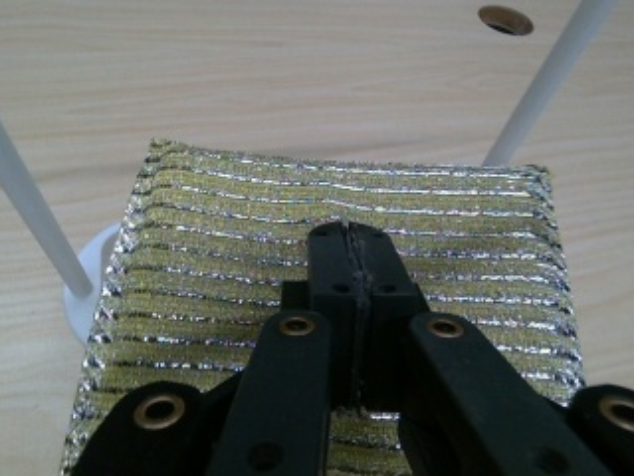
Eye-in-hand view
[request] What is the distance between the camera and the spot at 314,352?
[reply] 0.066 meters.
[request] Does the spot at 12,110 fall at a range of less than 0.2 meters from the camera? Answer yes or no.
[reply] No.
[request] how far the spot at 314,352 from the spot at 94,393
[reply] 0.056 meters.
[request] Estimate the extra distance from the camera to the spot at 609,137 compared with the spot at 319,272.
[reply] 0.223 meters.
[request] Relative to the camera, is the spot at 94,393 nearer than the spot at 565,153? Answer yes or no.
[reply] Yes.
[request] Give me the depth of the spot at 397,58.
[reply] 0.333 meters.
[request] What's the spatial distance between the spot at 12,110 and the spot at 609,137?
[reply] 0.393 meters.
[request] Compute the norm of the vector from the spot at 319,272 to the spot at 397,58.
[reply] 0.292 meters.
